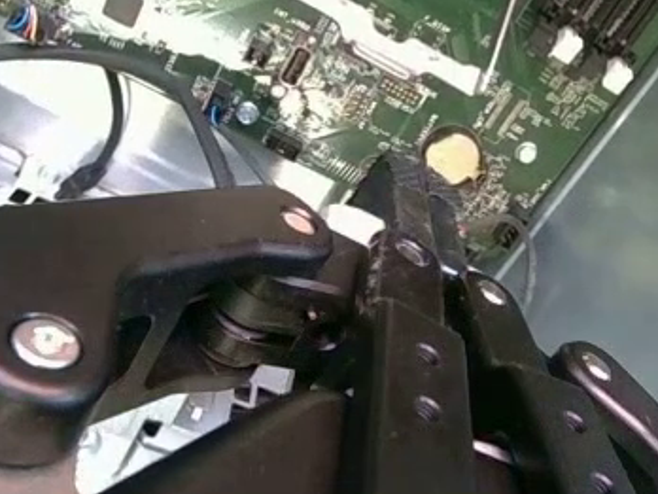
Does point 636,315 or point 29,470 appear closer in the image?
point 29,470

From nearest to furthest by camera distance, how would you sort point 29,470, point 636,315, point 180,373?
point 29,470 < point 180,373 < point 636,315

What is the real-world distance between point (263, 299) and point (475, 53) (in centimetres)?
17.2

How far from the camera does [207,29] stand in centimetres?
25.0

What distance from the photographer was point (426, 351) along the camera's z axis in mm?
93

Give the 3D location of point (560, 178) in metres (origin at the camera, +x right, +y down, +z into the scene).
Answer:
(0.086, -0.025, 0.275)

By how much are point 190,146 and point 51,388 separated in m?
0.226

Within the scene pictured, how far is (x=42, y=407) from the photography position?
2.60 inches

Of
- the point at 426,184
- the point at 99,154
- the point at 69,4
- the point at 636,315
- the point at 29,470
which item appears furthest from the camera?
the point at 99,154

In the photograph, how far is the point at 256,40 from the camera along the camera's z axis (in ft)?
0.824

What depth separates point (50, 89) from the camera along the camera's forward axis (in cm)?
27.5

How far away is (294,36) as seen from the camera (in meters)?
0.250

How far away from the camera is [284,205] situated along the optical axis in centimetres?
11.5

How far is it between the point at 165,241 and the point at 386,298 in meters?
0.030

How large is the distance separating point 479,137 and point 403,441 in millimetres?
205

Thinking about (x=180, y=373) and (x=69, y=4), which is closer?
(x=180, y=373)

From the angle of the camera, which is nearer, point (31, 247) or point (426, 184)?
point (31, 247)

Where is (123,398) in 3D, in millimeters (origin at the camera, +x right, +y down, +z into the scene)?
(-26, 19, 96)

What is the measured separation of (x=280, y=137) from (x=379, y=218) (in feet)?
0.431

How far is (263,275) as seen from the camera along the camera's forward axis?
10.6 centimetres

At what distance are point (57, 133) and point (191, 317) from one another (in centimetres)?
19.9

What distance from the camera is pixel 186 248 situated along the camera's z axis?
3.72 inches

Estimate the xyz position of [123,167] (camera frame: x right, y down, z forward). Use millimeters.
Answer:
(-79, -31, 291)
